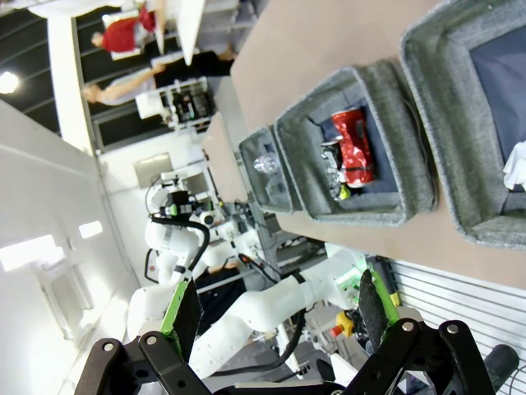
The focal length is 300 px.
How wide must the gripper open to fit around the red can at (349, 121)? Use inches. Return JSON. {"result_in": 1.8}
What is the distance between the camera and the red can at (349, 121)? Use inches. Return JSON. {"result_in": 17.8}
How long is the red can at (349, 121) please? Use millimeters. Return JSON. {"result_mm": 125}
